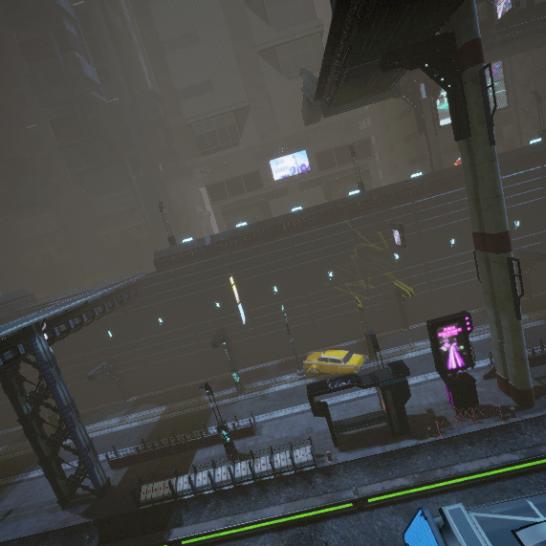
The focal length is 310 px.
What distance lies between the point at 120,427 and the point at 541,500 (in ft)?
97.6

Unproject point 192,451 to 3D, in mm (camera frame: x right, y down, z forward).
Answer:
(-5587, 12546, 21817)

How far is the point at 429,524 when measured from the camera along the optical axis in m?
8.37

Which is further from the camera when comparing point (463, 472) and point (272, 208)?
point (272, 208)

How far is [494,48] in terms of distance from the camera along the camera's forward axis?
2667 cm

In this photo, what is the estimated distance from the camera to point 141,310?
31507 mm

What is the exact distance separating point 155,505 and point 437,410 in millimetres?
17711

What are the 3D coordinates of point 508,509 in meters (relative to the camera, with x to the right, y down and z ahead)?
(6.86, 6.87, 8.65)

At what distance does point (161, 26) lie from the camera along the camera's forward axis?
4030cm

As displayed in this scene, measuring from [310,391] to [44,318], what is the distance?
1658cm

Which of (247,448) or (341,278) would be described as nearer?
(247,448)

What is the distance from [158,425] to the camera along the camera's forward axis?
26.5 metres

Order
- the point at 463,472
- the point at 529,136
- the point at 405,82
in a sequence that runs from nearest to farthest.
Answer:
the point at 463,472
the point at 405,82
the point at 529,136

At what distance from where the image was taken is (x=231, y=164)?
141 ft

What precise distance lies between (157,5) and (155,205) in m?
25.2

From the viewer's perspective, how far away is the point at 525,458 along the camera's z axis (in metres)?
14.4

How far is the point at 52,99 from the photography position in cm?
3946

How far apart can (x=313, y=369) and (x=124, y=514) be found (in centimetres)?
1535

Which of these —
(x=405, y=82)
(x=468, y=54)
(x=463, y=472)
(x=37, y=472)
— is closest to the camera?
(x=468, y=54)

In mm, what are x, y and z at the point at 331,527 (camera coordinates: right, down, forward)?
(2882, 12430, 14911)

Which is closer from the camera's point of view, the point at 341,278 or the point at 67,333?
the point at 67,333

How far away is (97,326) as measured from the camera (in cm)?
3207

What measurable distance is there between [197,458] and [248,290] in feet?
48.6
